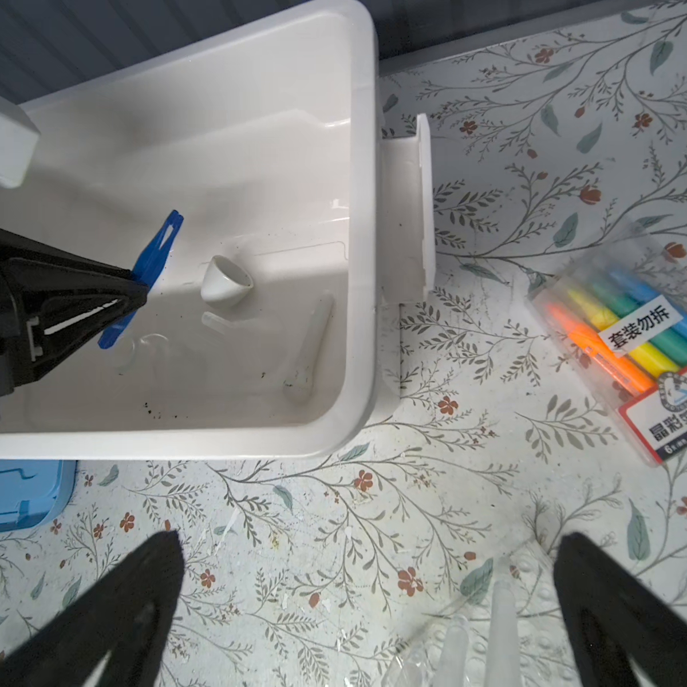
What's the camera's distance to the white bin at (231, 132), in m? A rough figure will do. 0.29 m.
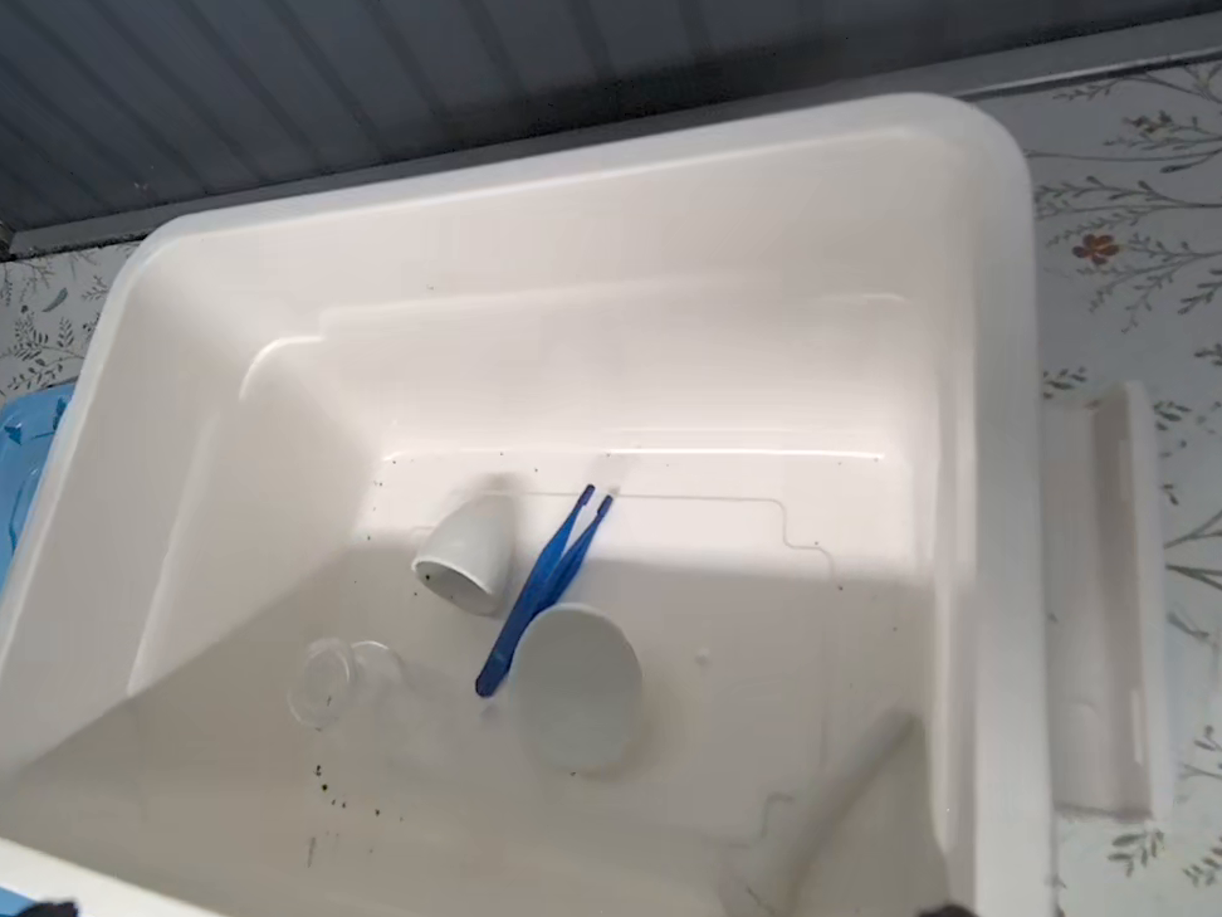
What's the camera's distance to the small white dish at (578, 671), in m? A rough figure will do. 0.39 m.
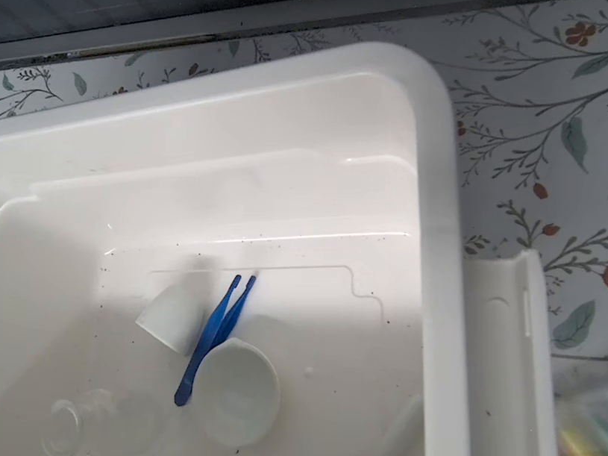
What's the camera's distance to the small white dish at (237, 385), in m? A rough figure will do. 0.36 m.
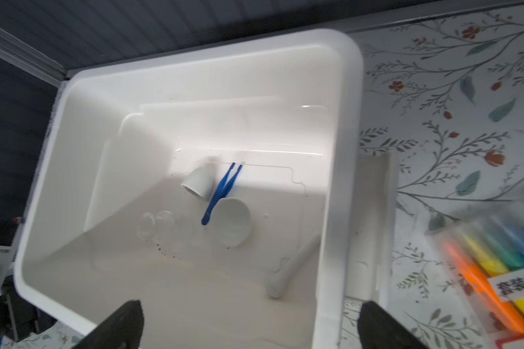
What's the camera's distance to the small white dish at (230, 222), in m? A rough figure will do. 0.34 m.
